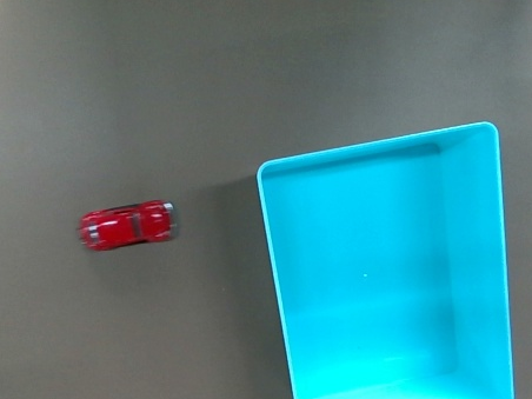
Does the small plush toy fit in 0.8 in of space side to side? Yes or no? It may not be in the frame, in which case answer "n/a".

n/a

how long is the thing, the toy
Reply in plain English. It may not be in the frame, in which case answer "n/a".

Somewhere around 4.0 in.

